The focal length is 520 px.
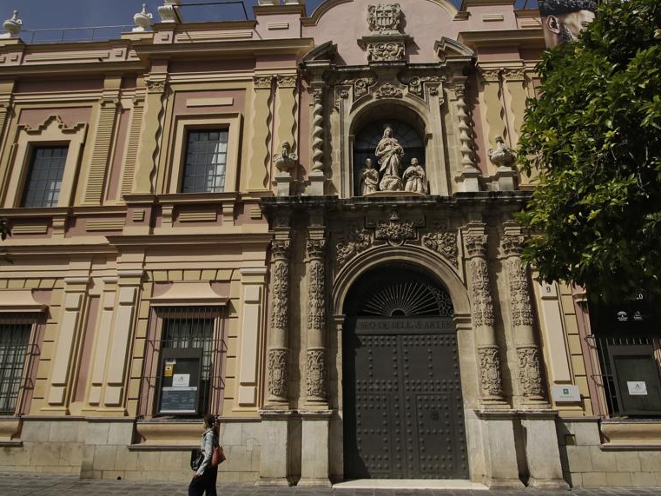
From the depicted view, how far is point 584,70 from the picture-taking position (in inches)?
281

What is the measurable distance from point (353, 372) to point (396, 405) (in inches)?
43.0

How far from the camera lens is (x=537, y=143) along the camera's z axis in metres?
8.36

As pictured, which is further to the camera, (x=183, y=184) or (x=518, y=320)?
(x=183, y=184)

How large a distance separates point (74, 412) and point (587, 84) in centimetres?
1152

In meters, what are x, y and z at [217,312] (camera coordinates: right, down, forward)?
(-2.49, 1.40, 11.46)

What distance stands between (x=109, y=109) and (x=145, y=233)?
13.8 ft

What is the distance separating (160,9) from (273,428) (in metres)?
11.7

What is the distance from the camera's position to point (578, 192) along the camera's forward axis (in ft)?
23.0

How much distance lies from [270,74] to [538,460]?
10.7 meters

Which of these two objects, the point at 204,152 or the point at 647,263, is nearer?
the point at 647,263

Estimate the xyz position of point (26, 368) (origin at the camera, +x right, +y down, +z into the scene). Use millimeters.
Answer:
(-6828, 2697, 11642)

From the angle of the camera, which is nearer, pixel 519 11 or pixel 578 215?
pixel 578 215

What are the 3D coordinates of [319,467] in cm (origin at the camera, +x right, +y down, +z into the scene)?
(-22, 415, 999)

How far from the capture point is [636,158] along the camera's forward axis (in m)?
6.61

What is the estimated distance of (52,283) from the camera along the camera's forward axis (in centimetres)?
1228

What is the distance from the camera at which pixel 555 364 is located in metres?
10.7

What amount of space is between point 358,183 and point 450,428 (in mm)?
6045

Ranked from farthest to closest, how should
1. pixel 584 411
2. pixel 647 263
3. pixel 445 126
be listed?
pixel 445 126, pixel 584 411, pixel 647 263

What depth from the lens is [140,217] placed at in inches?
480

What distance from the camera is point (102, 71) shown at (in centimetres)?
1412

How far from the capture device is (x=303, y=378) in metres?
10.7

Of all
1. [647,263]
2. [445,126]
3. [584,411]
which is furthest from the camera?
[445,126]
